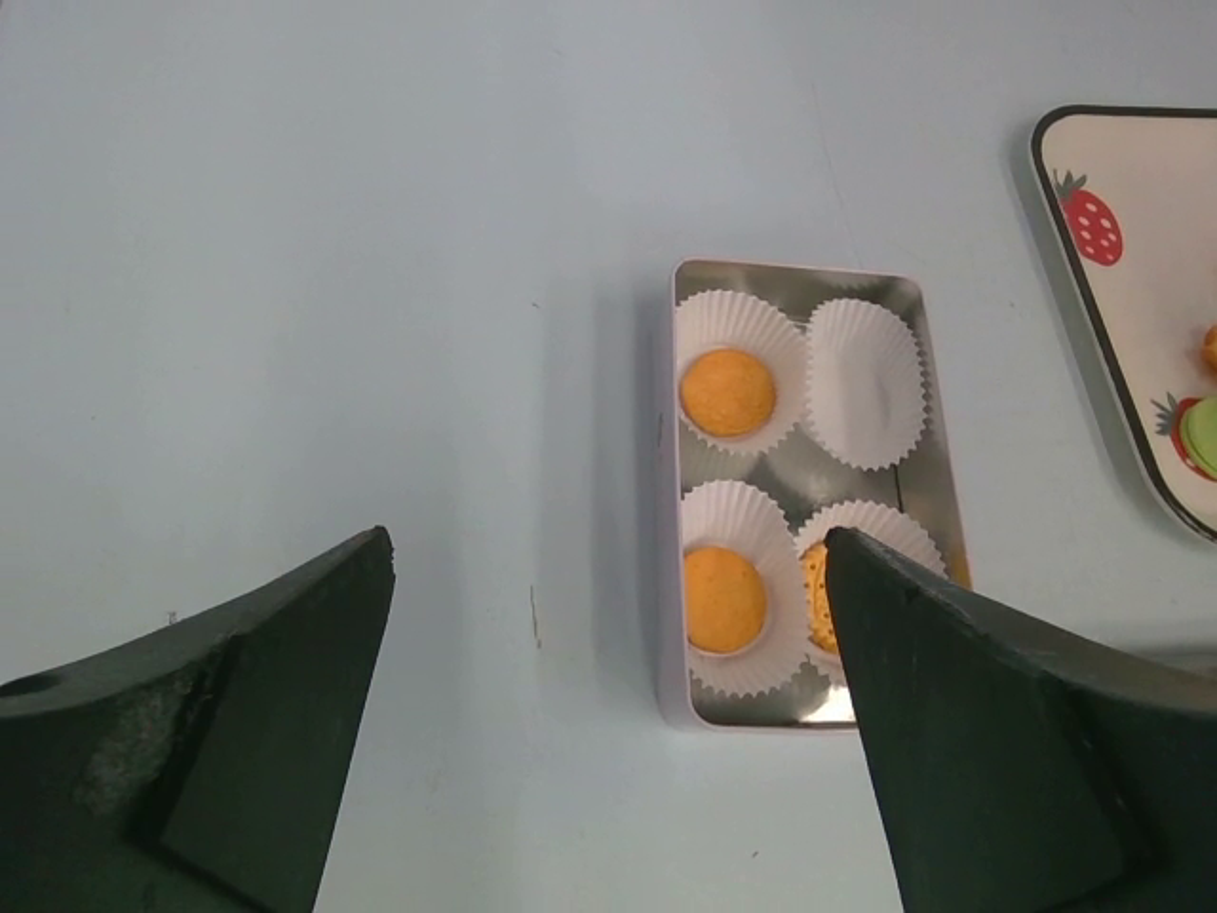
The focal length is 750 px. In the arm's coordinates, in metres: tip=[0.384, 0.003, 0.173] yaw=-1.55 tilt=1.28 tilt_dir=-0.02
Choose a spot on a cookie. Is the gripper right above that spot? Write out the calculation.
Cookie: pixel (725, 588)
Spot straight below the gripper: (565, 663)
Gap right in the picture ≈ 0.066 m
Gap up in the picture ≈ 0.030 m
Picture right, in the arm's axes = (cos(yaw), sin(yaw)) = (cos(-1.55), sin(-1.55)) = (0.021, -1.000)
Picture up, in the arm's axes = (-sin(yaw), cos(yaw)) = (1.000, 0.021)
Move = gap right × picture right + gap up × picture up = 0.066 × (0.021, -1.000) + 0.030 × (1.000, 0.021) = (0.031, -0.065) m
New position = tip + move = (0.384, 0.003) + (0.031, -0.065) = (0.415, -0.062) m
Distance to move = √(0.031² + (-0.065)²) = 0.072 m
Lined up (within 0.02 m)? 0.072 ≥ 0.02, so no
